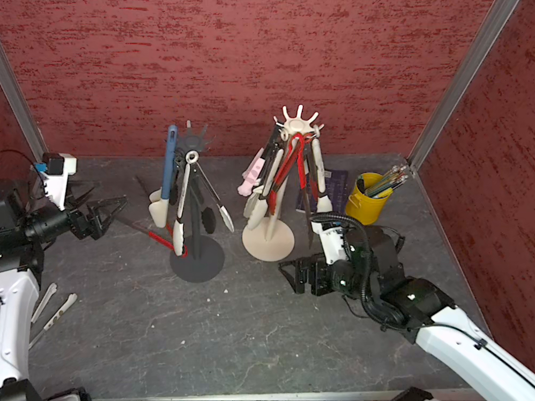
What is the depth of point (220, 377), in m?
0.828
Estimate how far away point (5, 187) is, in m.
0.595
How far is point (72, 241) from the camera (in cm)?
104.0
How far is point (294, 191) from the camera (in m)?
1.156
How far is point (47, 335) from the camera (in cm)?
87.7
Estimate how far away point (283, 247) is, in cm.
103.3
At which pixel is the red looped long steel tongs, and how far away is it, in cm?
(305, 139), 72.2 cm
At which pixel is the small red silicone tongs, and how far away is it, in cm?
(299, 138), 70.5 cm
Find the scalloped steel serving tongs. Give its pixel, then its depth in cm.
(257, 203), 82.2 cm
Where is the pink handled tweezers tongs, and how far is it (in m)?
(251, 177), 0.800 m
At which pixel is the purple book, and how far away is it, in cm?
(337, 184), 116.0 cm
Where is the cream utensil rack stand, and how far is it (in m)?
(268, 240), 1.038 m
